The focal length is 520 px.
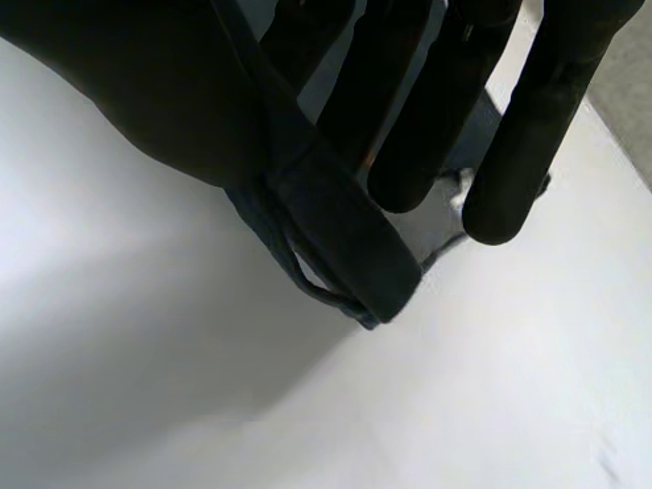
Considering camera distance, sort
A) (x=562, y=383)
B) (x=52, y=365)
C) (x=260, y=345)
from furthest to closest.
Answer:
(x=562, y=383) → (x=260, y=345) → (x=52, y=365)

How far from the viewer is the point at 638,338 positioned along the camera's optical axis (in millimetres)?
437

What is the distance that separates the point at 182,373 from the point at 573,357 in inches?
11.20

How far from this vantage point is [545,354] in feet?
1.161

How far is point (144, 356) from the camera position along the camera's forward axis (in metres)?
0.207

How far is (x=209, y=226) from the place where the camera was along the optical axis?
0.247 metres

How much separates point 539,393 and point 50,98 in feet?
1.055

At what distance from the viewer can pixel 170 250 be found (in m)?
0.232

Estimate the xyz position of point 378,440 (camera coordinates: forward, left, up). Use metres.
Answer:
(0.251, -0.025, -0.094)

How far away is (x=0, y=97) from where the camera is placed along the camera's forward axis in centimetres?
21.5

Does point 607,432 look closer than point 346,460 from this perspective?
No

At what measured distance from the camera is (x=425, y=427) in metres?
0.271

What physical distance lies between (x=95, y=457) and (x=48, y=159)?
0.394ft

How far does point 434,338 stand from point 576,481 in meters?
0.130

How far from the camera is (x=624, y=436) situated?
0.368 m

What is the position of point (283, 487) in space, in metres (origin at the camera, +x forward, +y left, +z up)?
(0.215, 0.017, -0.099)

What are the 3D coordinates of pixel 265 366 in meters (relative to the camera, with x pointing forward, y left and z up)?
(0.234, 0.027, -0.054)

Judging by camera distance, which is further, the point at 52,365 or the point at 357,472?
the point at 357,472

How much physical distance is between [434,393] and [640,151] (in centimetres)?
51.2

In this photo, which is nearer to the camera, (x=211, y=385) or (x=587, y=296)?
(x=211, y=385)

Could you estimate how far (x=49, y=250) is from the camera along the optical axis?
7.98 inches

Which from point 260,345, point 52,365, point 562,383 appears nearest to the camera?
point 52,365

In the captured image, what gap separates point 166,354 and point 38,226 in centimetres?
7.1
